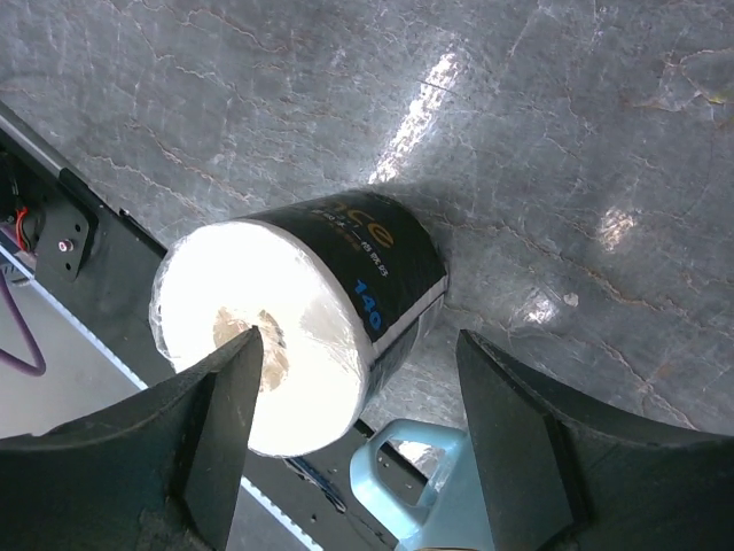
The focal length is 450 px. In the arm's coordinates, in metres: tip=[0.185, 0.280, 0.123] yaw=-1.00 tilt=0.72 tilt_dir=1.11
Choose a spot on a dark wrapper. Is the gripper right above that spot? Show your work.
Dark wrapper: at (344, 247)
Spot straight below the gripper: (384, 317)
Offset right in the picture ≈ -0.018 m
Offset up in the picture ≈ 0.025 m
Picture right, in the arm's axes = (cos(yaw), sin(yaw)) = (cos(-1.00), sin(-1.00)) = (0.540, -0.841)
Picture up, in the arm's axes = (-sin(yaw), cos(yaw)) = (0.841, 0.540)
Move = offset right · picture right + offset up · picture up = -0.018 · (0.540, -0.841) + 0.025 · (0.841, 0.540) = (0.011, 0.029) m
Goal = tip + move = (0.185, 0.280) + (0.011, 0.029) = (0.196, 0.309) m
Length of the move = √(0.011² + 0.029²) = 0.031 m
Lined up (within 0.02 m)? 0.031 ≥ 0.02, so no
